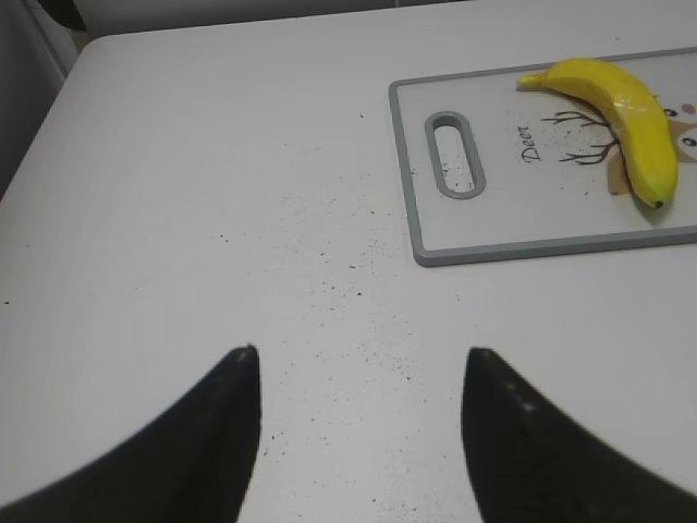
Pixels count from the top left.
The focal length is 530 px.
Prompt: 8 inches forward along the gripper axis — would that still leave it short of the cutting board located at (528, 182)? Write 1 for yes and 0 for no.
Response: 1

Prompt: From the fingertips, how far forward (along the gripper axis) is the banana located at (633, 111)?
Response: Looks like 34.2 centimetres.

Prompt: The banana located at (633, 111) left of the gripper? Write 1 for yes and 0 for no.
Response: 0

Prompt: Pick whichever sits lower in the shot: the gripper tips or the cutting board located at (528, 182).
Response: In the shot, the gripper tips appear lower than the cutting board located at (528, 182).

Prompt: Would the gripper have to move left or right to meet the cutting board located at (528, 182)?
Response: Pretty sure it's right.

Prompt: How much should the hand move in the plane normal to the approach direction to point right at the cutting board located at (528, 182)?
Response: You'd move 14.0 centimetres to the right and 3.2 centimetres down.

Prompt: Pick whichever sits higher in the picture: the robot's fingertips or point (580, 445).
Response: In the picture, the robot's fingertips appear higher than point (580, 445).

